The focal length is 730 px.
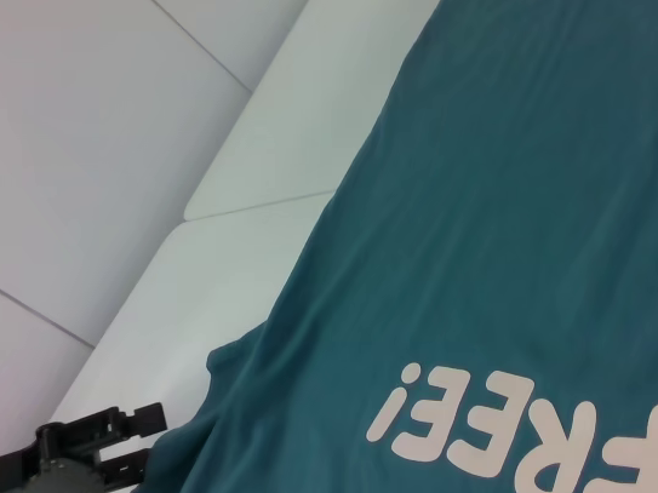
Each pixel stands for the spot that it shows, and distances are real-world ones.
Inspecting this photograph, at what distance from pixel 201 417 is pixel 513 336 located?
0.259 meters

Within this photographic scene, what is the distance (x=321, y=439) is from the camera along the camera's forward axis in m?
0.438

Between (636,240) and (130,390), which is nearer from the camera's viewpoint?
(636,240)

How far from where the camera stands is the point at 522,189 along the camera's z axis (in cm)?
44.3

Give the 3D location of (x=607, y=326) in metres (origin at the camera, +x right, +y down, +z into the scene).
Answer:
(0.129, 0.037, 0.341)

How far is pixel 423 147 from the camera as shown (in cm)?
55.9

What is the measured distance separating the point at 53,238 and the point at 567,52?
604 millimetres

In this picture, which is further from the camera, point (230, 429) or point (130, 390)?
point (130, 390)

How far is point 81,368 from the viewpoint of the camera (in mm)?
868

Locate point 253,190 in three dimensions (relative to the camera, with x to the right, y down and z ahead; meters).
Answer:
(-0.078, -0.058, 0.762)

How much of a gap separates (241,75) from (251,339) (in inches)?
21.41

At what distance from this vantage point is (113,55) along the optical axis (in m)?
0.891

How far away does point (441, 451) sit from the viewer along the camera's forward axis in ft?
1.209

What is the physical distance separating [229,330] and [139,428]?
108 millimetres

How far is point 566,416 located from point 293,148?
1.569 feet

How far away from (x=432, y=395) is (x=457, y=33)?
34.8cm

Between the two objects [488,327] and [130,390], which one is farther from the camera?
[130,390]

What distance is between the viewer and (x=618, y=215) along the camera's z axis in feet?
1.235

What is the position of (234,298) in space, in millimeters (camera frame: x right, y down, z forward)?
(-83, 46, 643)

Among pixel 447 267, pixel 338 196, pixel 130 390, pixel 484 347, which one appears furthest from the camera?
pixel 130 390

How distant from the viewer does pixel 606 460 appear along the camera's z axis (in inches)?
11.90

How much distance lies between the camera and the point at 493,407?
36.1 centimetres

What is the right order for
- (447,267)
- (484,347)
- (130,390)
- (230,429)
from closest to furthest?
(484,347) < (447,267) < (230,429) < (130,390)
